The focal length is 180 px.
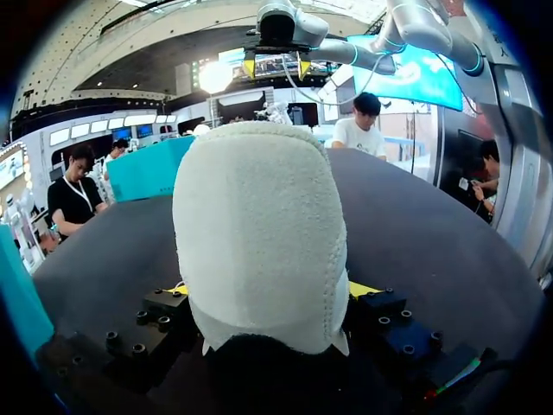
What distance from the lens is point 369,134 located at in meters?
1.16

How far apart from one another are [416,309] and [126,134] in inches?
307.41

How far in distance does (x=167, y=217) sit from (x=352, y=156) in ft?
2.30

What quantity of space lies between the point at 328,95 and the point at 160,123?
6.54 metres

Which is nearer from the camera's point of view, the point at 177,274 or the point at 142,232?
the point at 177,274

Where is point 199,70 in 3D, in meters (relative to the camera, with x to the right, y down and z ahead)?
(-2.723, -5.067, 4.683)

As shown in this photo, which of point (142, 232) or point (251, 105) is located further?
point (251, 105)

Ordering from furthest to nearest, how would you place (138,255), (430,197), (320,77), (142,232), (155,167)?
(320,77), (155,167), (430,197), (142,232), (138,255)

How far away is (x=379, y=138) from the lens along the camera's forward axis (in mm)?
1183

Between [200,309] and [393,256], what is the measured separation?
0.603ft

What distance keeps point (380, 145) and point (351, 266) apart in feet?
4.62

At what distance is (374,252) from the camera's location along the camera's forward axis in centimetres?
17.1

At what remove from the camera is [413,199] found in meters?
0.28

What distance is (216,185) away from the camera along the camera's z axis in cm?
4.9

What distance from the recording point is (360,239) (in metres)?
0.20

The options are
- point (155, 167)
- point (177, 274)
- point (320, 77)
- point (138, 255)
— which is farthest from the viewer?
point (320, 77)

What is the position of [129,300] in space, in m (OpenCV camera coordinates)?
(-0.145, 0.088, 0.122)

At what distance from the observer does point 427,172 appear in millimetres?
1379

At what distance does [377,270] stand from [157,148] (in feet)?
1.57

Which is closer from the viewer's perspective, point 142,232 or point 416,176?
point 142,232

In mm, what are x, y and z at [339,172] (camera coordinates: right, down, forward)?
(173, -106, 466)

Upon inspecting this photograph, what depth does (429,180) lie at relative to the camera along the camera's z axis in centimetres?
135.2

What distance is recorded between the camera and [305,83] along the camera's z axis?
5376 mm
